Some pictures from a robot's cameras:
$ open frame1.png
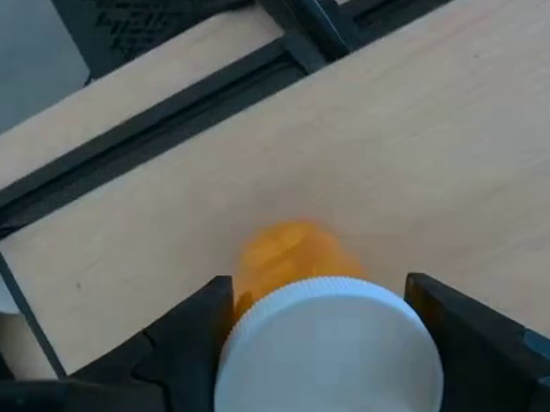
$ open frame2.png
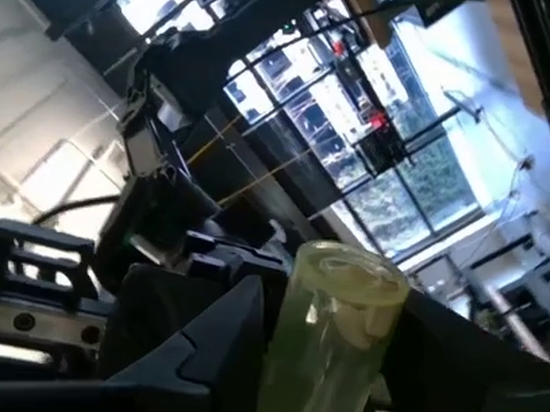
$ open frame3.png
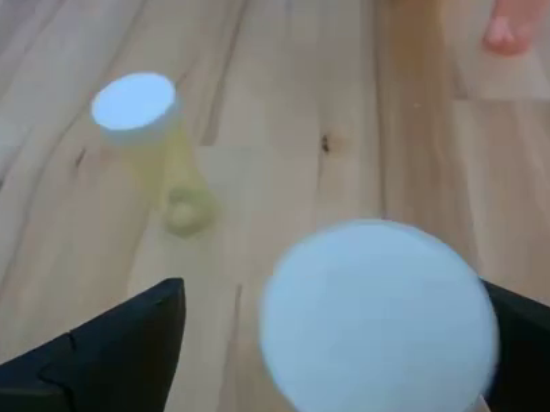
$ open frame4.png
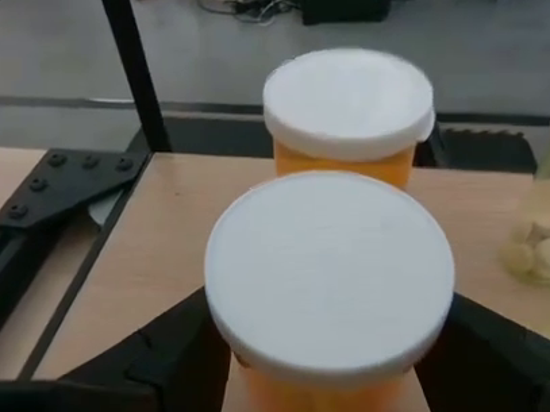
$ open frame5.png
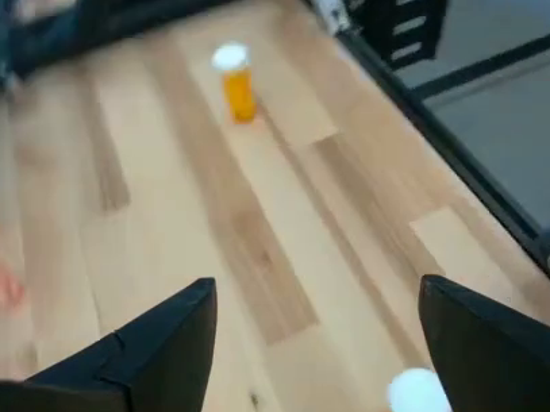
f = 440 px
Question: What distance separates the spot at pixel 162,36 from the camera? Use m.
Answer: 0.469 m

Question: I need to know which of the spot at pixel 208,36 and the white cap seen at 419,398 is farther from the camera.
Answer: the spot at pixel 208,36

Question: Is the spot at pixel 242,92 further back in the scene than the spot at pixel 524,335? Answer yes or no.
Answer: yes

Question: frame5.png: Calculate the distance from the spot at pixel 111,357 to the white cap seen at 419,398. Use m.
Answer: 0.162 m

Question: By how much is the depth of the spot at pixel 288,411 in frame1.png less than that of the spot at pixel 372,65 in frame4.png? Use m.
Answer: 0.045 m

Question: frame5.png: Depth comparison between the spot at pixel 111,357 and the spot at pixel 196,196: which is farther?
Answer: the spot at pixel 196,196

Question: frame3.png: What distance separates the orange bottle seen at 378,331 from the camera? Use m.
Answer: 0.080 m

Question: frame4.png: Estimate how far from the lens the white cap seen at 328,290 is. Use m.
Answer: 0.075 m

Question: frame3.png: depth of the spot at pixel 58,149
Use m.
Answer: 0.218 m

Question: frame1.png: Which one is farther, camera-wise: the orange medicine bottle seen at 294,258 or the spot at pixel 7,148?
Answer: the spot at pixel 7,148

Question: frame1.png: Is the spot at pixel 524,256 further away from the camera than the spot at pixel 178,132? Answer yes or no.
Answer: no

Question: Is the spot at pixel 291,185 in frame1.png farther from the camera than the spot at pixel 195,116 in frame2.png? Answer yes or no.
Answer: no

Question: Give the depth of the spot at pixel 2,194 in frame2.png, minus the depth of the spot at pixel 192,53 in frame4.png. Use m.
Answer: 0.351 m

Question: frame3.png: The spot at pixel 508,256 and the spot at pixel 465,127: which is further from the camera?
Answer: the spot at pixel 465,127

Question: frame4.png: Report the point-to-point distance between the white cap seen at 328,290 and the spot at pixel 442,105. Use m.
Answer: 1.897 m

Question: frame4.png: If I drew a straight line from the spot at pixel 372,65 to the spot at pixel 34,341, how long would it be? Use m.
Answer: 0.178 m

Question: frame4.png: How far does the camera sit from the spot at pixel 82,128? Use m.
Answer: 1.830 m

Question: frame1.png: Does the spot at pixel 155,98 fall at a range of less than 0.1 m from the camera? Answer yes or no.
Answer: no

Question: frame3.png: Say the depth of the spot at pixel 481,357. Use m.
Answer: 0.075 m

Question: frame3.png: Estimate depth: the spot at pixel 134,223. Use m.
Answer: 0.186 m

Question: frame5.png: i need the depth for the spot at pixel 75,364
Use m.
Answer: 0.063 m

